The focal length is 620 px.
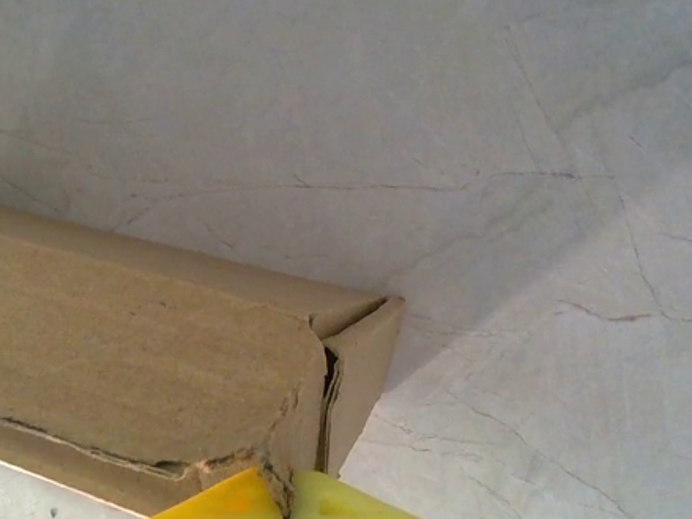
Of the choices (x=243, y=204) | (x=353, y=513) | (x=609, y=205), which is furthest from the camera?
(x=243, y=204)

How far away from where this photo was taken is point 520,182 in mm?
232

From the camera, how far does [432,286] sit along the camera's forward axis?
23.8cm

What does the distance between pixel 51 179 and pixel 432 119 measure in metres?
0.167

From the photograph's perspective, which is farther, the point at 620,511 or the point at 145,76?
the point at 145,76

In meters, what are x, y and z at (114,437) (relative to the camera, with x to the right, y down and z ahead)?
(-0.041, 0.031, 0.104)

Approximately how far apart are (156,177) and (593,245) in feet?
0.563

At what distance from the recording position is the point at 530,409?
23.3 centimetres

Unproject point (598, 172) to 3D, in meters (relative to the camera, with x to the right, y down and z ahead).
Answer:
(0.087, -0.030, 0.227)

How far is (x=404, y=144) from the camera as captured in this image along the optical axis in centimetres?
23.8

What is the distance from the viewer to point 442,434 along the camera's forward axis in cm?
23.9

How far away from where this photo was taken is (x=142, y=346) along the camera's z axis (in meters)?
0.127

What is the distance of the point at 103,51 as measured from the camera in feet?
0.851

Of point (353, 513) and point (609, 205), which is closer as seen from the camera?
point (353, 513)

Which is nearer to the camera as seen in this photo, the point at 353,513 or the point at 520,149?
the point at 353,513

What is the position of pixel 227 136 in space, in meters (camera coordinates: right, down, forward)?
(-0.048, -0.050, 0.251)

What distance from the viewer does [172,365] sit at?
12.2 centimetres

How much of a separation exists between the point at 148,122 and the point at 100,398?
172mm

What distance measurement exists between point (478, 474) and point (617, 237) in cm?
9.9

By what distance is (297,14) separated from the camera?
24.4 centimetres

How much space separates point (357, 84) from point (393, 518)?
0.632ft

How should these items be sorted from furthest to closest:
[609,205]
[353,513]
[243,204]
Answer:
[243,204] > [609,205] > [353,513]

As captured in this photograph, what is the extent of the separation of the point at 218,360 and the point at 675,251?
0.171m
